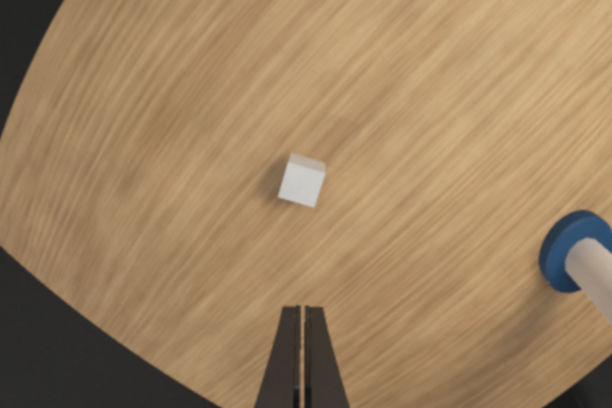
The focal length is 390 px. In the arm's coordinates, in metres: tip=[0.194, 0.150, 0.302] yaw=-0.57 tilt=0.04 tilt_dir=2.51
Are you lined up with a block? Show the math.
Block: at (303, 179)
Going straight down, the gripper lands at: (316, 148)
Offset right in the image ≈ -0.009 m
Offset up in the image ≈ -0.018 m
Image right, in the arm's axes = (cos(yaw), sin(yaw)) = (cos(-0.57), sin(-0.57)) = (0.842, -0.540)
Image up, in the arm's axes = (-sin(yaw), cos(yaw)) = (0.540, 0.842)
Move = offset right × image right + offset up × image up = -0.009 × (0.842, -0.540) + (-0.018) × (0.540, 0.842) = (-0.017, -0.010) m
Goal = tip + move = (0.194, 0.150) + (-0.017, -0.010) = (0.177, 0.140) m
Length of the move = √((-0.017)² + (-0.010)²) = 0.01972 m
Lined up (within 0.02 m)? 0.01972 < 0.02, so yes
